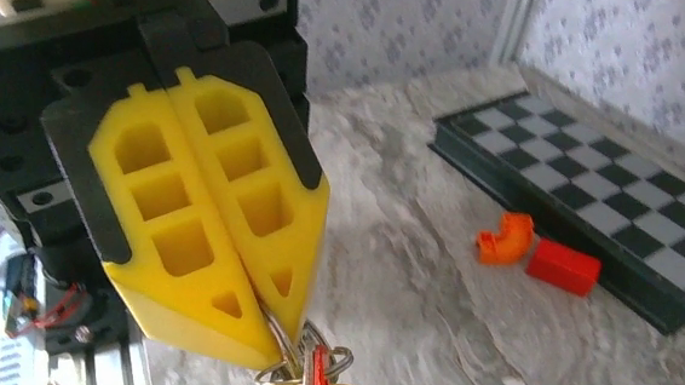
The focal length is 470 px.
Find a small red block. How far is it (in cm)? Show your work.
Position in the image: (556, 264)
Edges: (557, 286), (572, 249)
Size in the image = √((572 − 557)² + (286 − 249)²) = 40 px
Actual size ≈ 4.0 cm
Depth = focal length × actual size ÷ size in the image = 470 × 4.0 ÷ 40 = 47.0 cm
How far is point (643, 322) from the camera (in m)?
0.45
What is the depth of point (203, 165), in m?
0.10
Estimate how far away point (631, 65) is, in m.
0.69
